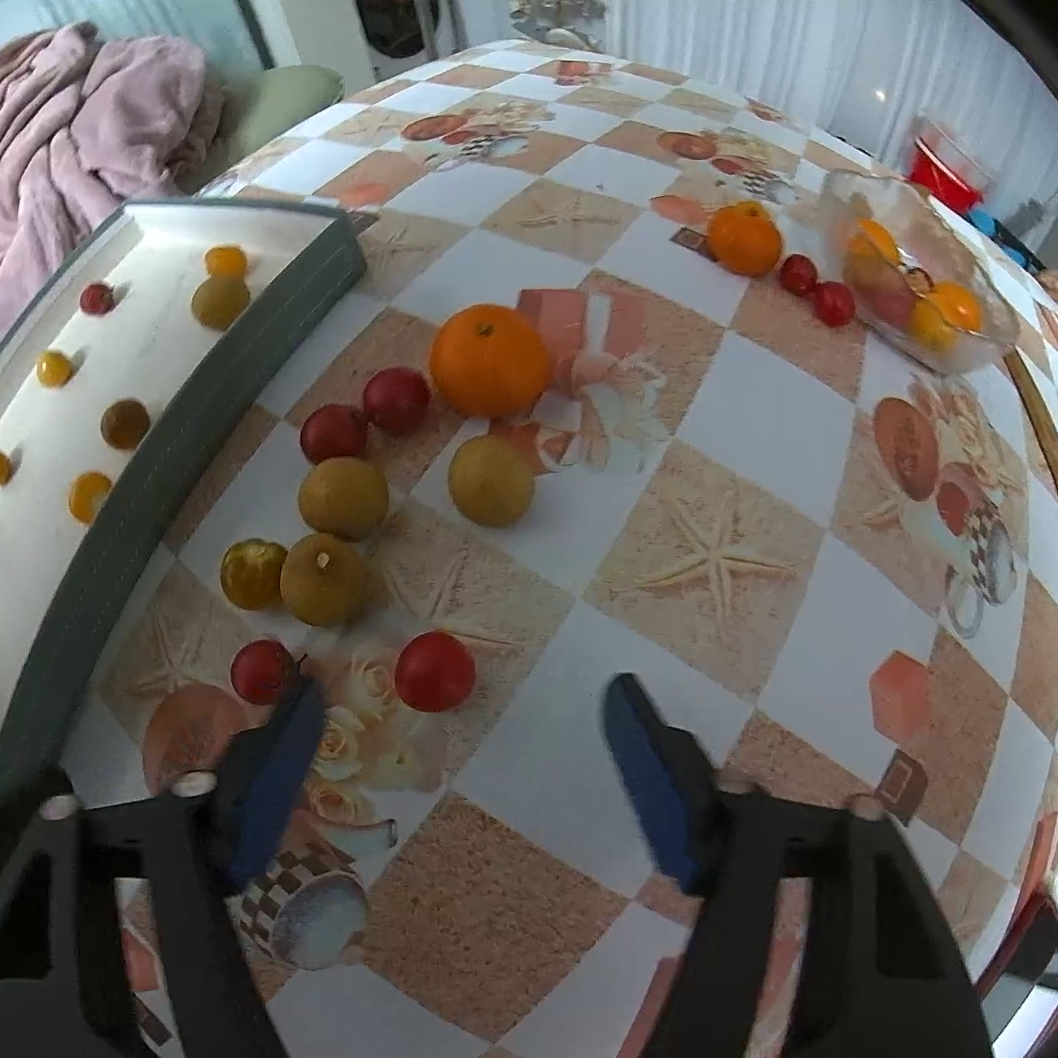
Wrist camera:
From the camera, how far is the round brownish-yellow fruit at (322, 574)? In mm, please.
The camera is 134 mm from the round brownish-yellow fruit at (322, 574).

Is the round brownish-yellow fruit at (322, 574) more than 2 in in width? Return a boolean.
false

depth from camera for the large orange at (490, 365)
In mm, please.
That's 144 mm.

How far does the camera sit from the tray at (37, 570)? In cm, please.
17.0 cm from the camera.

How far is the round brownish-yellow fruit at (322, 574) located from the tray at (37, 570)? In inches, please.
Straight line: 6.4 in.

